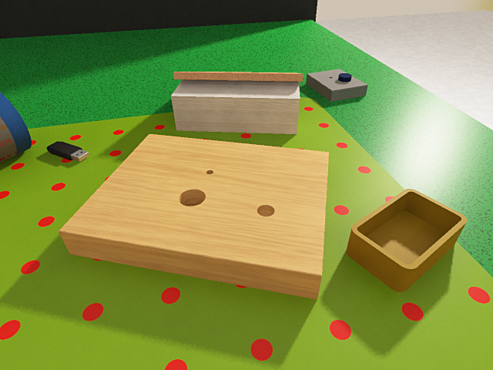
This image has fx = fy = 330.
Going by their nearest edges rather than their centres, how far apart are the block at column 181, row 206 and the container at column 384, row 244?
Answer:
Approximately 1.7cm.
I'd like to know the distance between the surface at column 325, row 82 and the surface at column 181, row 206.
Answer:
Approximately 30.0cm.
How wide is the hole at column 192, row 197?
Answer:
Approximately 2.0cm.
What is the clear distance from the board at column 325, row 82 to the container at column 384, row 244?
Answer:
Approximately 21.1cm.
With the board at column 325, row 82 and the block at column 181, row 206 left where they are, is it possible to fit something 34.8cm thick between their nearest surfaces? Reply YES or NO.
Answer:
NO.
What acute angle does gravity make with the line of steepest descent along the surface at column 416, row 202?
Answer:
Approximately 0 deg.
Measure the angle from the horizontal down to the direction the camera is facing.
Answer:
Approximately 38 deg.
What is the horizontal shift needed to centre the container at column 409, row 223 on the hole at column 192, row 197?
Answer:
Approximately 15.1cm.
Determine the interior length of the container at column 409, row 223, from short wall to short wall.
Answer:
Approximately 6.5cm.
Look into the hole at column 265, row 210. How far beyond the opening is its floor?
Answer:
Approximately 0.5cm.
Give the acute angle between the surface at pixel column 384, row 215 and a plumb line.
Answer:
Approximately 0 deg.
